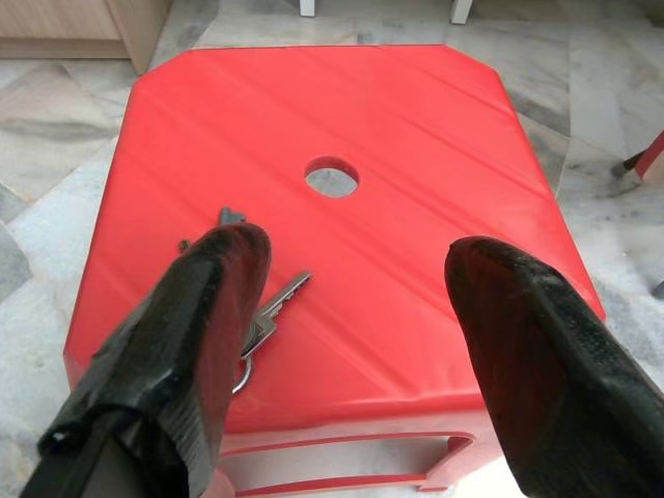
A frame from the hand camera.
> I want to know how far the red plastic stool located at (x=416, y=260) is from the camera. Measure in inches.
8.5 inches.
> Are the camera and the point at (x=222, y=137) separated by more than 5 inches?
Yes.
> Less than 4 inches between the lens and the point at (x=454, y=399)?
No.
> From this vantage point, how far off is the point at (x=200, y=156), in inches?
9.9 inches.
> Does the point at (x=222, y=204) appear closer to the camera than the point at (x=200, y=314) in this picture?
No.
> In this picture, how far from the camera is the point at (x=75, y=339), in inches?
7.5 inches.
> the camera and the point at (x=343, y=397) more than 11 inches apart?
No.
